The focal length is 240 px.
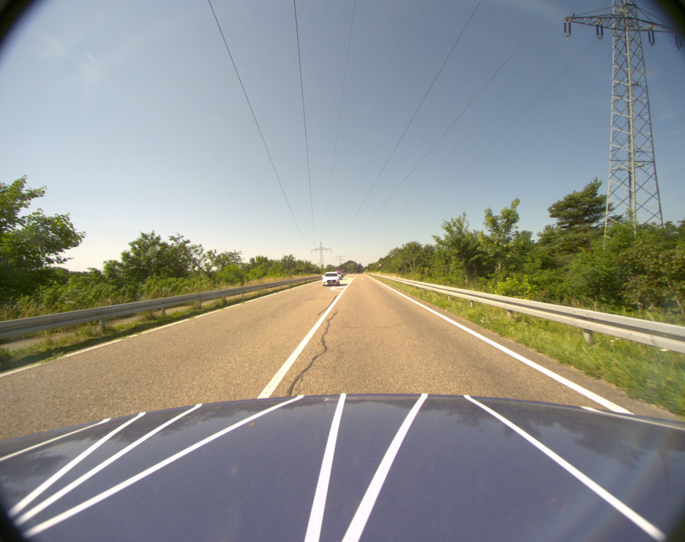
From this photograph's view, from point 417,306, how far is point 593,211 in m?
37.8

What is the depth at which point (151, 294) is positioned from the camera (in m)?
12.9

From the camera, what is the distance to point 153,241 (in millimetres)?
22681

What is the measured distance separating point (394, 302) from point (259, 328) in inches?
275

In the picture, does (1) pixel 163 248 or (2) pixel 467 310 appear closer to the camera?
(2) pixel 467 310

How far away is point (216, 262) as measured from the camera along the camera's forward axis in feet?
115

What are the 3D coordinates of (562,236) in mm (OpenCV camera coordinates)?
(28849, -4856, 31739)

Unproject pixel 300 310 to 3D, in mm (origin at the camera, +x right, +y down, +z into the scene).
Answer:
(-1901, 1596, 10630)

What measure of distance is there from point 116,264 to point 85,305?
45.4ft

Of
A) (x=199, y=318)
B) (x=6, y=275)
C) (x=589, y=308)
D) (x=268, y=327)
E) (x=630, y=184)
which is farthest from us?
(x=630, y=184)

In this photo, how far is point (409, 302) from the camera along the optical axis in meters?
11.9

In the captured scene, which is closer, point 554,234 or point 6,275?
point 6,275

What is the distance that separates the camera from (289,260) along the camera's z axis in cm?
7205

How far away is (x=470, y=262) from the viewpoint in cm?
2067

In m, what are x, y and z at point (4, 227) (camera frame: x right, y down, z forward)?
(-14.53, -1.98, 10.31)

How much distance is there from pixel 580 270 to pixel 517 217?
7119 mm

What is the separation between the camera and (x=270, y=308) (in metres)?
11.1

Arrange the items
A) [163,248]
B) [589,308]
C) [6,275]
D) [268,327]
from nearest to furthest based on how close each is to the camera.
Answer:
[268,327] → [6,275] → [589,308] → [163,248]

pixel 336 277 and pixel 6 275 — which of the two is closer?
pixel 6 275

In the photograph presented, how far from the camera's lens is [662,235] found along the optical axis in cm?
1508

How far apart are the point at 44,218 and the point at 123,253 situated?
44.0 ft

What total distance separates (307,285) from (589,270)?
23173 mm

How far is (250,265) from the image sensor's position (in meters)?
44.4
